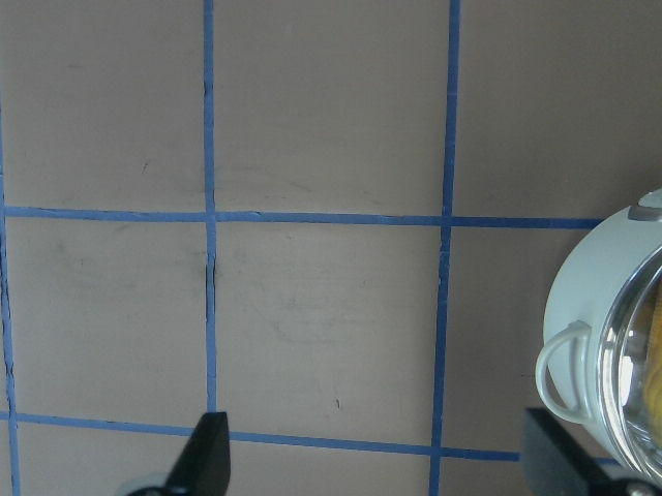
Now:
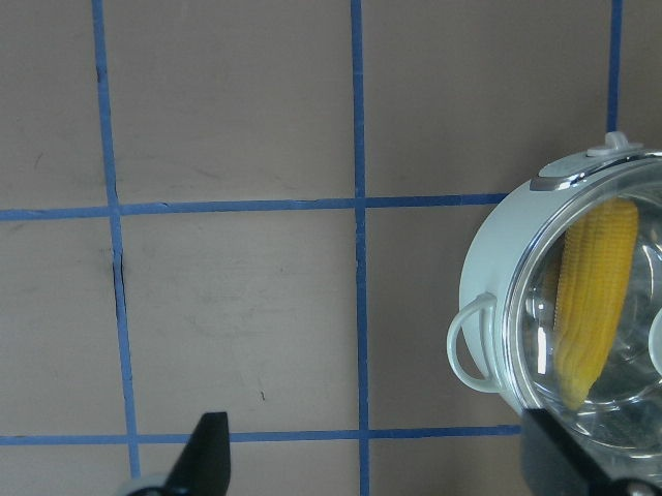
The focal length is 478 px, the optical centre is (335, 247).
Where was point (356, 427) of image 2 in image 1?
[428, 443]
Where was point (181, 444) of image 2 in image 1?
[257, 443]
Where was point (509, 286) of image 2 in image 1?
[607, 317]
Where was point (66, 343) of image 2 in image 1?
[159, 338]
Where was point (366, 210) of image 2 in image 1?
[452, 228]
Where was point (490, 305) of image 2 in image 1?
[584, 334]
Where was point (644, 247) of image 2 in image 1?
out of view
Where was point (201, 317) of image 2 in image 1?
[284, 323]
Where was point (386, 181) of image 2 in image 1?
[474, 201]
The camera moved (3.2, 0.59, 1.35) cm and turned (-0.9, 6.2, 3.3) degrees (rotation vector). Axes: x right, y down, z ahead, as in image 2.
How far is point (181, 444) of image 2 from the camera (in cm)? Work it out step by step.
In image 1: (257, 443)
Lens distortion: small
With the camera's turn undone = (257, 443) rotated by (0.9, -6.2, -3.3) degrees = (215, 444)
Disparity in x = 215 - 181 = 34 px
Pixels from centre = 215 - 335 = -120 px
Depth = (focal length · move right - pixels from centre · move ahead) / disparity = (478 · 3.2 - (-120) · 1.35) / 34 = (1529.6 - (-162)) / 34 = 1691.6 / 34 = 49.8 cm
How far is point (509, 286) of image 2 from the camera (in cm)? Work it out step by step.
In image 1: (607, 317)
Lens distortion: small
With the camera's turn undone = (607, 317) rotated by (0.9, -6.2, -3.3) degrees = (545, 292)
Disparity in x = 545 - 509 = 36 px
Pixels from centre = 545 - 335 = 210 px
Depth = (focal length · move right - pixels from centre · move ahead) / disparity = (478 · 3.2 - 210 · 1.35) / 36 = (1529.6 - 283.5) / 36 = 1246.1 / 36 = 34.6 cm
